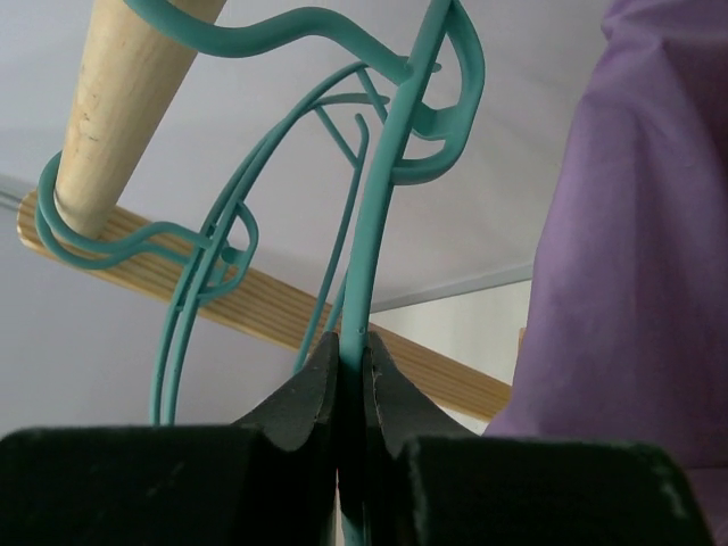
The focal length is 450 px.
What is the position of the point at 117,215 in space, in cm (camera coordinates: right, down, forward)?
(-16.0, -4.0, 28.8)

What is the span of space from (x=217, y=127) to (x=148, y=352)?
0.58 metres

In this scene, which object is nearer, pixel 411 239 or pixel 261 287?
pixel 261 287

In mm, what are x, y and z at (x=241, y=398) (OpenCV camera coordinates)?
(-282, 281, 1025)

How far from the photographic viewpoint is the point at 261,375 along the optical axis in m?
1.06

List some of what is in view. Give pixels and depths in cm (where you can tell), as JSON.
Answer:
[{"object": "purple trousers", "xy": [648, 250]}, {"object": "wooden rail", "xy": [118, 80], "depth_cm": 13.4}, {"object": "teal hanger", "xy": [387, 195]}]

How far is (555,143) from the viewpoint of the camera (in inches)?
17.74

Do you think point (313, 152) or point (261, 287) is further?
point (313, 152)

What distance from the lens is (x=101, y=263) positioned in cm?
26.6

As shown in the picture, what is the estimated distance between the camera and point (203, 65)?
43.6cm

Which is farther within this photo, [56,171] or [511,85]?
[511,85]

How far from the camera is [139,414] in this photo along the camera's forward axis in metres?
0.89

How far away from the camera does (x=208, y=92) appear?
1.544ft

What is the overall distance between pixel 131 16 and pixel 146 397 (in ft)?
3.05

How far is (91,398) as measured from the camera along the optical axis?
33.10 inches

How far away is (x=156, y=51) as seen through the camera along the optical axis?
12.2 cm

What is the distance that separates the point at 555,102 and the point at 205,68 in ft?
1.11

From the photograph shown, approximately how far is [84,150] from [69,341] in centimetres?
81.7
